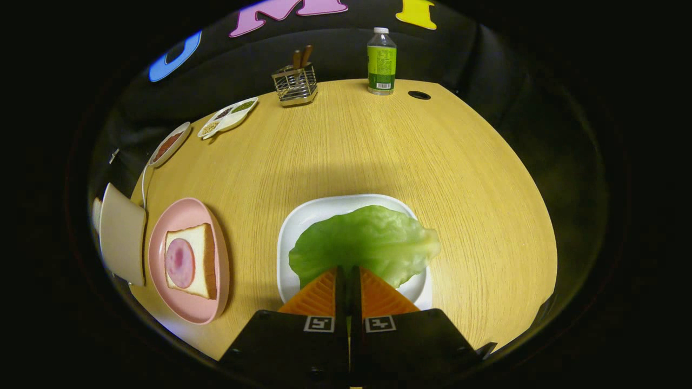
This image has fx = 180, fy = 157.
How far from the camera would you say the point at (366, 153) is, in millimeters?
231 millimeters

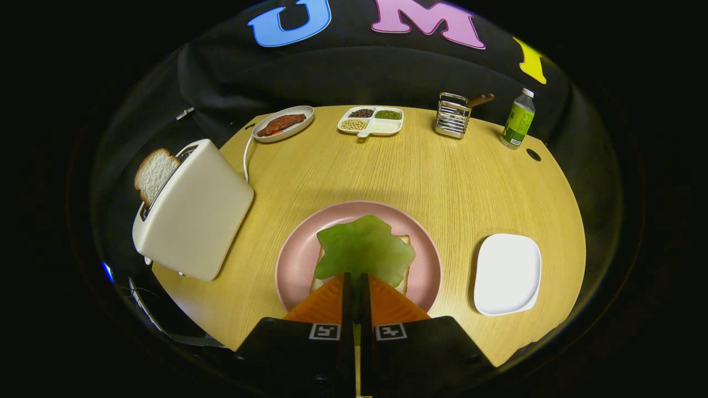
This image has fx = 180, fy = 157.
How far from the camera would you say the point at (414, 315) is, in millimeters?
80 millimeters

